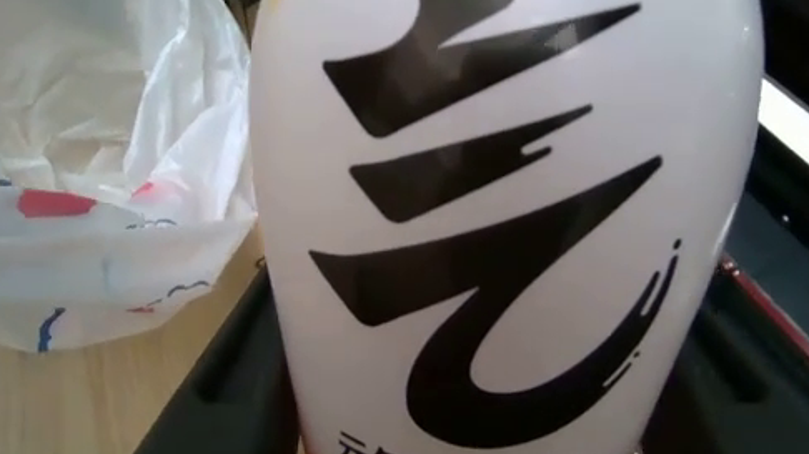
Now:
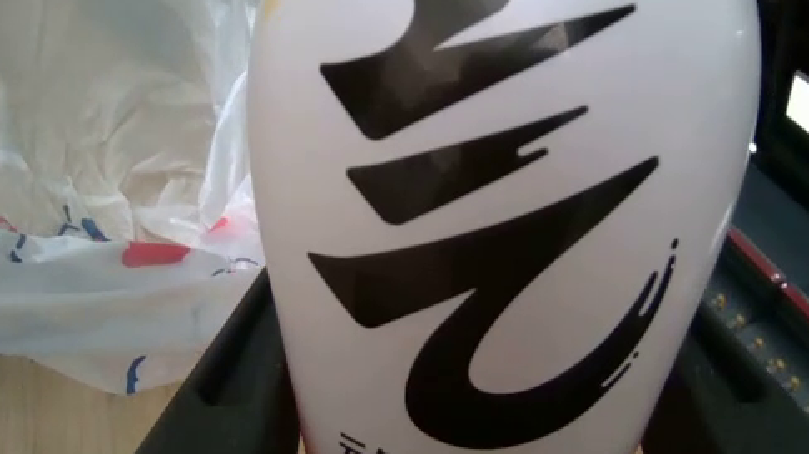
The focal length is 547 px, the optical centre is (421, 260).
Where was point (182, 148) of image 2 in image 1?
[115, 116]
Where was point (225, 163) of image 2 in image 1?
[153, 129]
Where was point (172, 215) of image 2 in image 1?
[102, 182]
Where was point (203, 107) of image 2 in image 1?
[135, 74]
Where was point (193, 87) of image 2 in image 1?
[125, 54]
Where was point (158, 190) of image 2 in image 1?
[88, 157]
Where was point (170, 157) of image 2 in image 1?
[102, 124]
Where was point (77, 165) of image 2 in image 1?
out of view
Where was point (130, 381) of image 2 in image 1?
[43, 339]
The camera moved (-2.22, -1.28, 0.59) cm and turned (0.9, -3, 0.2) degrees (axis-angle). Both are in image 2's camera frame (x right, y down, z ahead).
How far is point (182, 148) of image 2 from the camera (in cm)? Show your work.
Same point in image 1: (115, 116)
Lens distortion: small
Corrected for the turn = (115, 116) rotated by (-0.9, 3, -0.2) degrees = (152, 130)
Disparity in x = 152 - 182 = -30 px
Pixels from centre = 152 - 421 = -269 px
Depth = (focal length * move right - pixels from centre * move ahead) / disparity = (547 * (-2.22) - (-269) * 0.59) / (-30) = (-1214.34 - (-158.71)) / (-30) = -1055.63 / (-30) = 35.2 cm
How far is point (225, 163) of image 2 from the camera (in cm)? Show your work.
Same point in image 1: (153, 129)
Lens distortion: small
Corrected for the turn = (153, 129) rotated by (-0.9, 3, -0.2) degrees = (188, 142)
Disparity in x = 188 - 225 = -37 px
Pixels from centre = 188 - 421 = -233 px
Depth = (focal length * move right - pixels from centre * move ahead) / disparity = (547 * (-2.22) - (-233) * 0.59) / (-37) = (-1214.34 - (-137.47)) / (-37) = -1076.87 / (-37) = 29.1 cm
